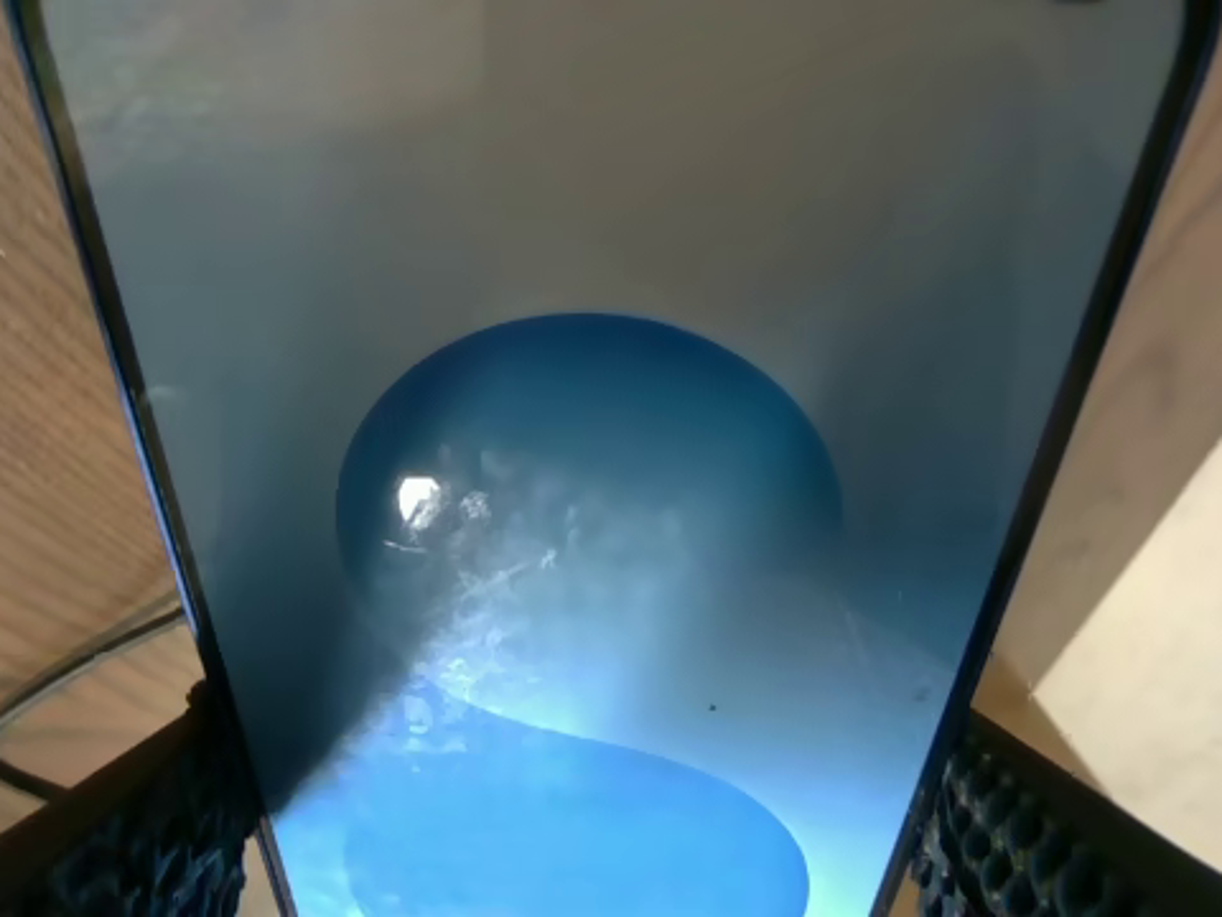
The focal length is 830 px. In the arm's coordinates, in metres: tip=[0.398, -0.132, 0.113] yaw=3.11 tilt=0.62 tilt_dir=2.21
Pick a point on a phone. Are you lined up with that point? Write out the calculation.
Phone: pixel (609, 291)
Spot straight below the gripper: (581, 752)
Error right in the image: about 0.009 m
Error up in the image: about 0.052 m
Image right, in the arm's axes = (cos(yaw), sin(yaw)) = (cos(3.11), sin(3.11)) = (-1.000, 0.032)
Image up, in the arm's axes = (-sin(yaw), cos(yaw)) = (-0.032, -1.000)
Move = error right * image right + error up * image up = 0.009 * (-1.000, 0.032) + 0.052 * (-0.032, -1.000) = (-0.011, -0.052) m
New position = tip + move = (0.398, -0.132) + (-0.011, -0.052) = (0.387, -0.184) m
Distance to move = sqrt((-0.011)^2 + (-0.052)^2) = 0.053 m
Lined up (within 0.02 m)? 0.053 >= 0.02, so no
